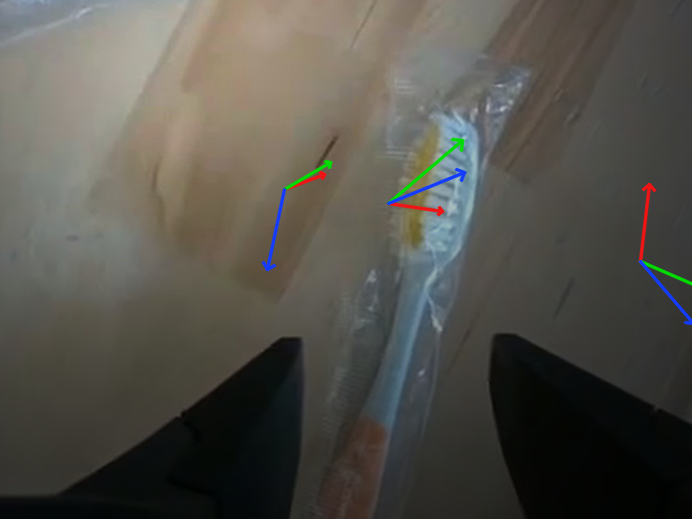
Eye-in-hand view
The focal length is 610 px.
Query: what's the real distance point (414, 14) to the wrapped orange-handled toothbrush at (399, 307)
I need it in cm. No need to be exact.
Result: 6 cm
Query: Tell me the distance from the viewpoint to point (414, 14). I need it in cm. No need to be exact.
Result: 12 cm
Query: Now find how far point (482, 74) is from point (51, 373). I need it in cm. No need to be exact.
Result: 10 cm
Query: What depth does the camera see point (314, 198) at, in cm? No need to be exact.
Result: 12 cm
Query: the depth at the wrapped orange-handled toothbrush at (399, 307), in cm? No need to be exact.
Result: 12 cm
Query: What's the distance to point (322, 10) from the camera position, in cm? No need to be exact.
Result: 12 cm
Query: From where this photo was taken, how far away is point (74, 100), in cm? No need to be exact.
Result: 11 cm
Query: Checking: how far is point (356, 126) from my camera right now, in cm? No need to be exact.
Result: 12 cm
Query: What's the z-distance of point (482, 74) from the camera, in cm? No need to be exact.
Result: 12 cm
